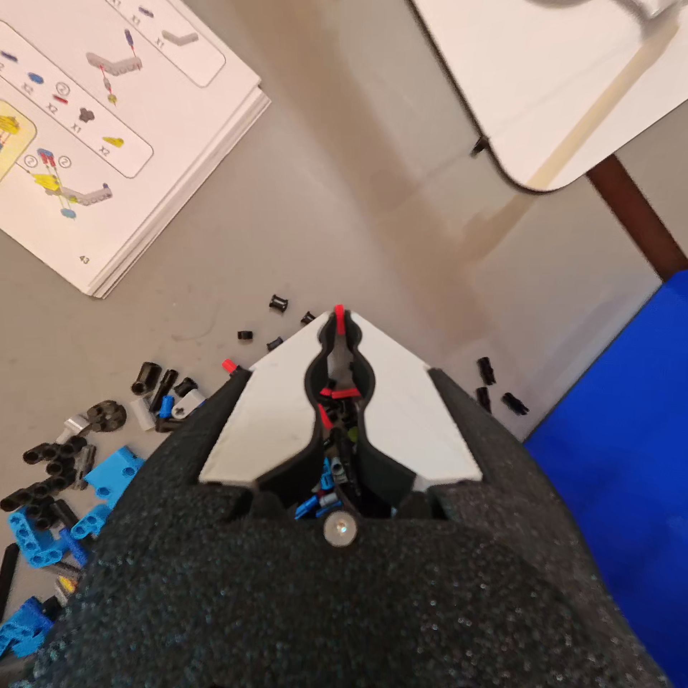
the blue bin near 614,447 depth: 5.2 in.
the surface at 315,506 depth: 6.3 in.
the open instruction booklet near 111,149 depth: 5.2 in.
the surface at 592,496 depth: 4.9 in.
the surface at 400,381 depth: 3.5 in.
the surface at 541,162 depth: 6.0 in.
